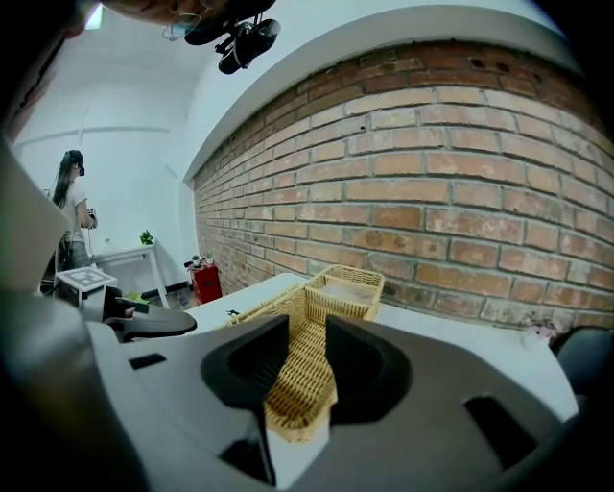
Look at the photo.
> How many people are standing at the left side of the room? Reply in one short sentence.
There is one person standing there.
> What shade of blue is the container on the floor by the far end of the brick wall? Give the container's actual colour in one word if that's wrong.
Red
> Which one is more distant from the lens: point (193, 240) or the box at (341, 287)?
Point (193, 240).
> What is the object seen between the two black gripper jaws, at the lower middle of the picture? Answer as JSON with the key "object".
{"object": "wicker basket"}
> What depth does the camera see point (397, 209) at? No need to be exact.
28 cm.
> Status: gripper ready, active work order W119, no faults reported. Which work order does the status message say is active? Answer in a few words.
Work order W119
